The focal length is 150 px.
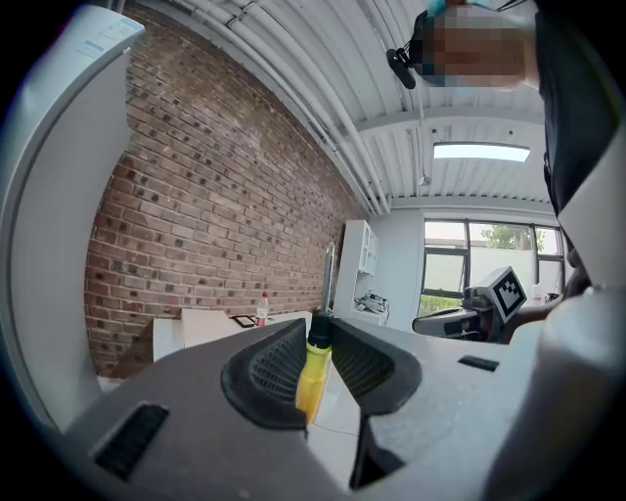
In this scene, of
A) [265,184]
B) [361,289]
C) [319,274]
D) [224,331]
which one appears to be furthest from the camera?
[361,289]

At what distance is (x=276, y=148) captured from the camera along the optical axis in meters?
1.023

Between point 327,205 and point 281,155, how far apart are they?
79.0cm

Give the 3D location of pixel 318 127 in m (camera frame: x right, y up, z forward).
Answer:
(0.054, 1.232, 1.188)

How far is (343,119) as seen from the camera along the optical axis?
105.6 cm

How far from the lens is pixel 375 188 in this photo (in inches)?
88.66

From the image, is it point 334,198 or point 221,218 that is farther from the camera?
point 334,198

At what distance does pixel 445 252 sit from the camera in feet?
7.904

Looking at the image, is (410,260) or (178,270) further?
(410,260)

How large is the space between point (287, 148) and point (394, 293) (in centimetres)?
279.7

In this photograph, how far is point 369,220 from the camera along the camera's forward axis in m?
3.047

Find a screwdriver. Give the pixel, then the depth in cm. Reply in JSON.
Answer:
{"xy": [314, 377], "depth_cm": 9.3}

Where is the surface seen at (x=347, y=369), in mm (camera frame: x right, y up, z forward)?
(21, -72, 75)

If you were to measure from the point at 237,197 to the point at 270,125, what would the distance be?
0.691m

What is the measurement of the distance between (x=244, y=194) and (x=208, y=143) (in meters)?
0.383

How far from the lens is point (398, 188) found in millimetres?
2484

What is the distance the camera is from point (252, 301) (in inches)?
39.02

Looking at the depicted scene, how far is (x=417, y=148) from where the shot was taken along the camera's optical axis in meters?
1.505
